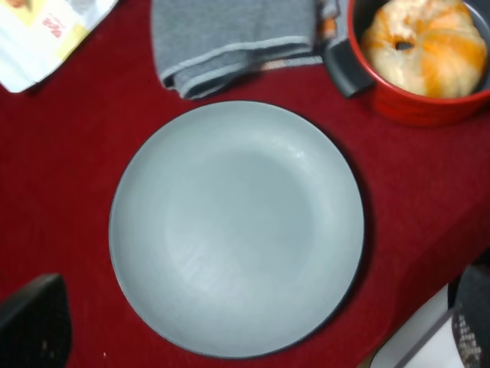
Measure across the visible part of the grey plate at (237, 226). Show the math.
Actual size ≈ 21.8 cm
Opposite edges: (109, 230), (363, 230)
Size in pixels = 363 - 109 = 254 px
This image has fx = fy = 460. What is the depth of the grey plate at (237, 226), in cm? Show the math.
Distance from the camera = focal length * actual size / size in pixels = 460 * 21.8 / 254 = 39.5 cm
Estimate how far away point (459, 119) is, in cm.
40.4
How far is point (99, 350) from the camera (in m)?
0.41
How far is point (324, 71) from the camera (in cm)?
43.7
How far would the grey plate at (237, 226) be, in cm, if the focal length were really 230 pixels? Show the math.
Distance from the camera = focal length * actual size / size in pixels = 230 * 21.8 / 254 = 19.7 cm
